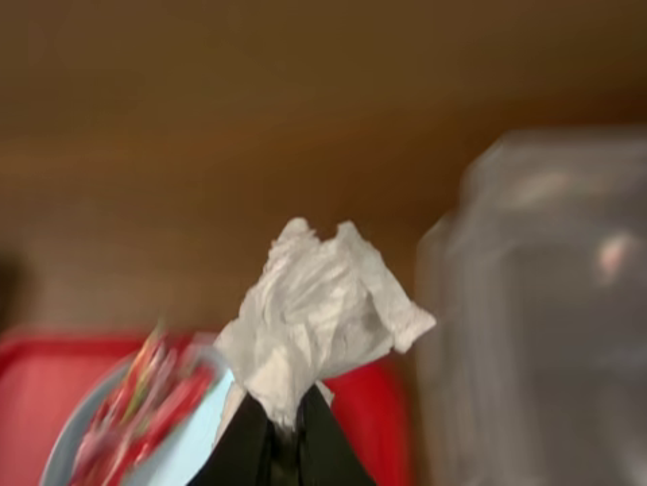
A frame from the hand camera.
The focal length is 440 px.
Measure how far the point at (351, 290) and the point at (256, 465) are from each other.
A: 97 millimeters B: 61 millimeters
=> B
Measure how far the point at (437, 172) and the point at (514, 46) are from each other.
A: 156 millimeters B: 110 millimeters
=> B
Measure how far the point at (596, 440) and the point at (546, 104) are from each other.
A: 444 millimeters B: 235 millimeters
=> B
